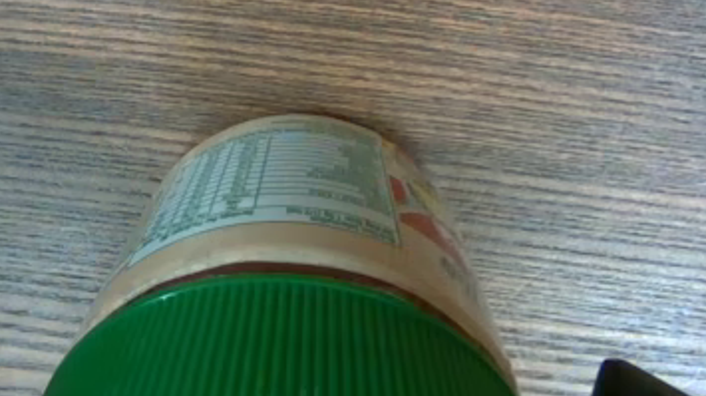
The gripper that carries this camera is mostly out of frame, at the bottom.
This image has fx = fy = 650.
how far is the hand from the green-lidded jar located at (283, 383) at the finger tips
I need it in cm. 3.3 cm
